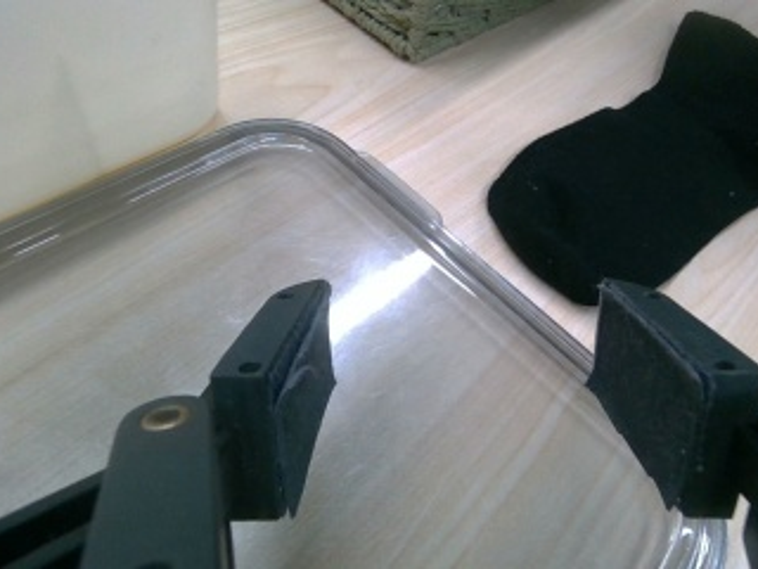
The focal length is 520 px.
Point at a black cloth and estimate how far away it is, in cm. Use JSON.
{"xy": [614, 195], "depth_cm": 21.6}
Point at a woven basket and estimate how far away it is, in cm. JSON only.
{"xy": [420, 27], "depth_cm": 22.7}
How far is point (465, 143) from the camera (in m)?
0.221
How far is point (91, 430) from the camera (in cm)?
12.8
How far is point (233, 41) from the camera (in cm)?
22.3
